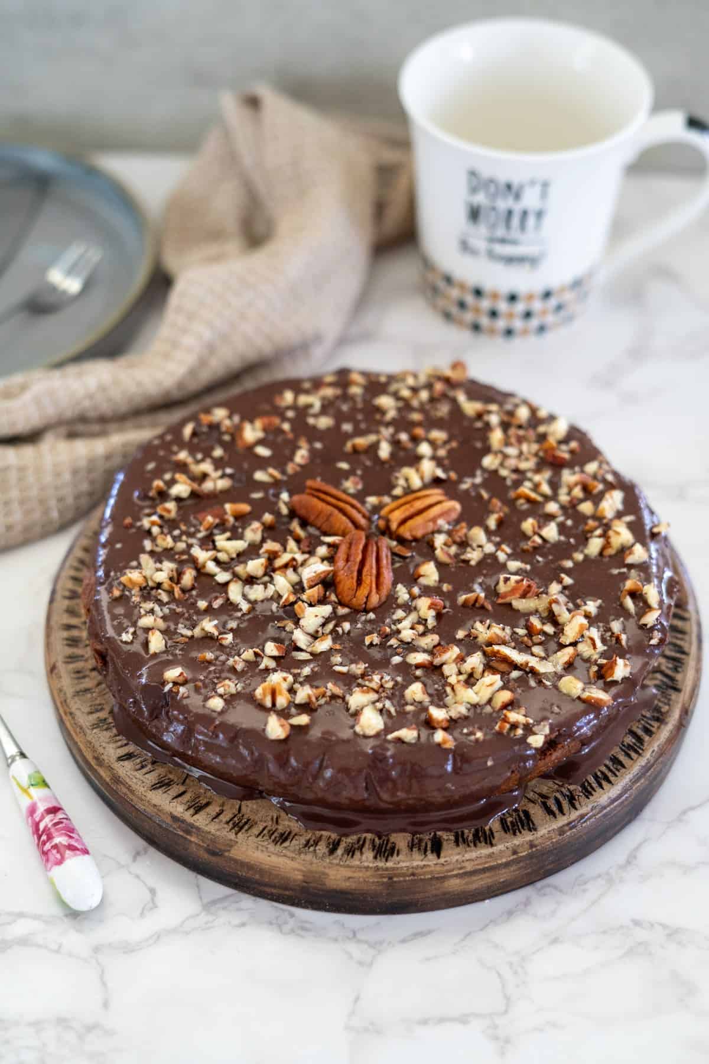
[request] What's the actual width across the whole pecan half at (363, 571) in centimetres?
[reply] Best guess: 1.8cm.
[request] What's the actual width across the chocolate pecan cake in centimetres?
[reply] Best guess: 18.7cm.
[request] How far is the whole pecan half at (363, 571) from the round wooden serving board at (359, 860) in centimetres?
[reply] 9.3cm
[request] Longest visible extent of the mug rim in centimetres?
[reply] I'd put the mug rim at 9.9cm.
